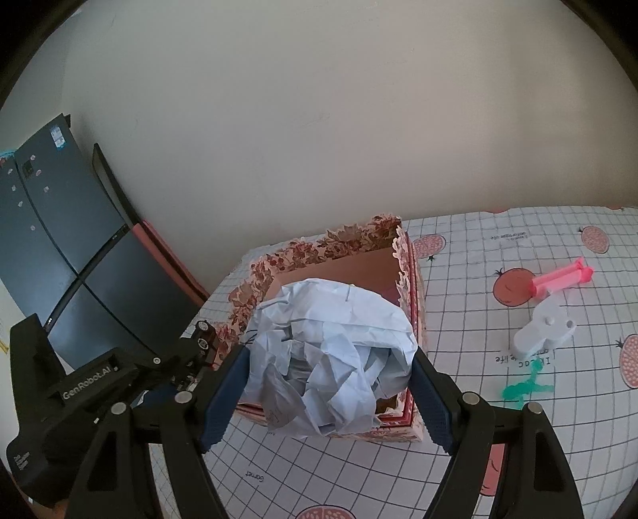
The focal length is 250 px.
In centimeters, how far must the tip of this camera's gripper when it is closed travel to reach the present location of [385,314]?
4.3

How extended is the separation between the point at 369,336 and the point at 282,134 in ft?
1.713

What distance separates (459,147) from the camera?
340mm

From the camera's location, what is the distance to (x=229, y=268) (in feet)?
3.300

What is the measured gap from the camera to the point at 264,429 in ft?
0.843

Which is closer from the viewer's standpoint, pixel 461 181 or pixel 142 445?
pixel 142 445

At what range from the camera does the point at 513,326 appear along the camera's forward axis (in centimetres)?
20.1

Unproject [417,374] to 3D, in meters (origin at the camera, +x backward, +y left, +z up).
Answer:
(-0.088, -0.038, -0.037)

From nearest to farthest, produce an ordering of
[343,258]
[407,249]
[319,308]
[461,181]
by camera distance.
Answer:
[319,308] → [407,249] → [343,258] → [461,181]

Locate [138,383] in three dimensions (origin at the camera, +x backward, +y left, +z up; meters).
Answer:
(-0.100, 0.103, -0.058)

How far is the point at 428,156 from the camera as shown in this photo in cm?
38.2

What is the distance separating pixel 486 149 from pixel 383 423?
446 mm

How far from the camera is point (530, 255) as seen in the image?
9.56 inches

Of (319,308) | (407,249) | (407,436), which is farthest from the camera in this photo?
(407,249)

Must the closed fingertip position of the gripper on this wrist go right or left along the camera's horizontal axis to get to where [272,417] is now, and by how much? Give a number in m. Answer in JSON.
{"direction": "left", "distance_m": 0.023}

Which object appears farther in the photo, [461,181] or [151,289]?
[151,289]

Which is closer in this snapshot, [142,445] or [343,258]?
[142,445]

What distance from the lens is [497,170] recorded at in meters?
0.330

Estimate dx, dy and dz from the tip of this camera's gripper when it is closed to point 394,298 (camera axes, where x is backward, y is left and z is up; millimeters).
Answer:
(-171, -89, 14)

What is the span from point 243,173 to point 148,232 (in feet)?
2.867

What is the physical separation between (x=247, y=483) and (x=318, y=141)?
23.11 inches

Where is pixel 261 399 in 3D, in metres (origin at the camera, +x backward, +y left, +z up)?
(-0.098, 0.027, -0.053)

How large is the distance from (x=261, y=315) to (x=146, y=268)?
1.290m

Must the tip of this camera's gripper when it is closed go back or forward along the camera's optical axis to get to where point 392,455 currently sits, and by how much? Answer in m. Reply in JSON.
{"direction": "forward", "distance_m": 0.047}

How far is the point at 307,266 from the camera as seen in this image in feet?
1.145

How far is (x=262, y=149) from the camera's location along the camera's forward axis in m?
0.517

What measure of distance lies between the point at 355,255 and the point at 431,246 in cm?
13.6
